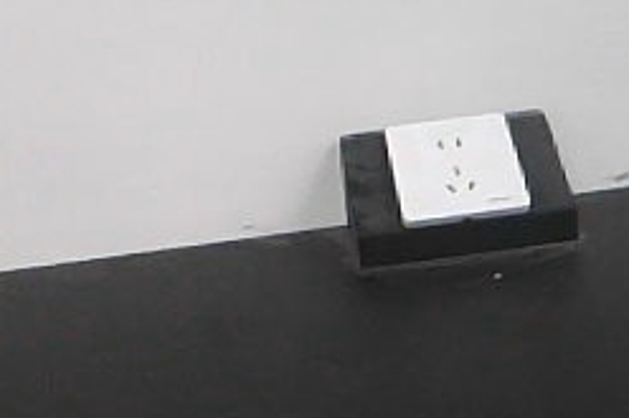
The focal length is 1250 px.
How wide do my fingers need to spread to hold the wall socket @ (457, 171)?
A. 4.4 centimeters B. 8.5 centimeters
B

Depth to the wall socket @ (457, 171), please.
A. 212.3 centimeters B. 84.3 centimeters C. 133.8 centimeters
B

